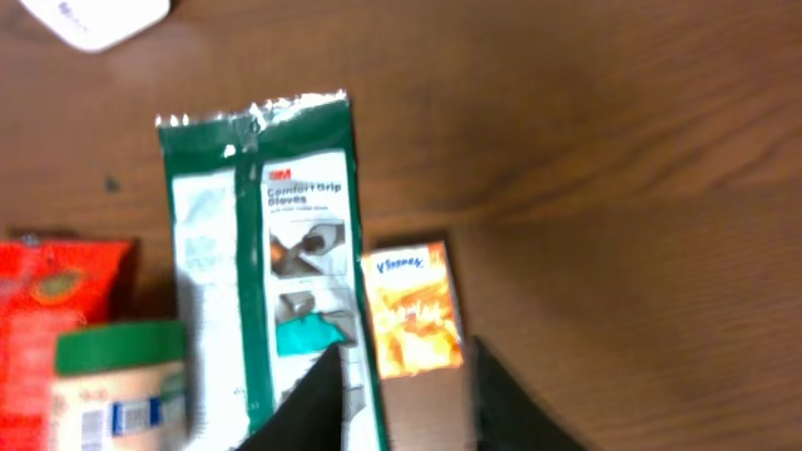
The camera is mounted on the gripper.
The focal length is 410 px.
Query: To shove the large green foil pouch at (260, 164) toward the middle of the image, which side of it do you press on, left or right?
Result: left
Query: Suppose someone rolled the orange packet at (407, 274) directly at the red snack pouch at (57, 273). Would it head toward the left or right of the photo?
Result: left
Query: In this photo, which way should my eyes move to go from the red snack pouch at (57, 273) to the large green foil pouch at (260, 164), right or left?
Result: right
